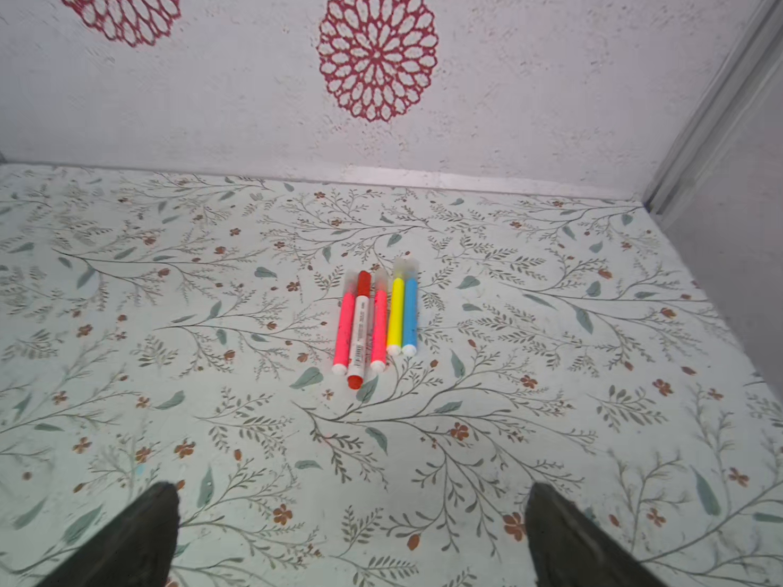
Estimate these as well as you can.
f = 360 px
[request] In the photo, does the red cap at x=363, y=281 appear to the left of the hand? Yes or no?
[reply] no
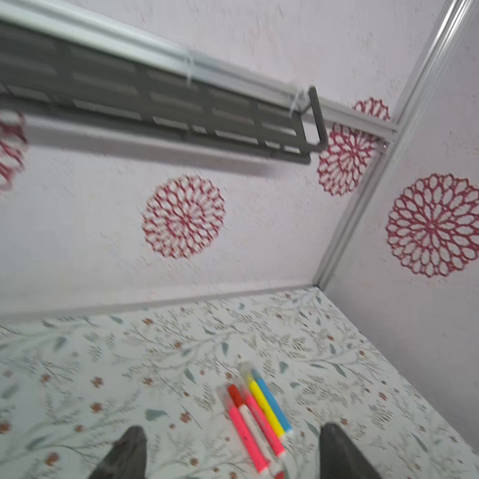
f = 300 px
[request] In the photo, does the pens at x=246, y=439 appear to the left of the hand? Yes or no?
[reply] no
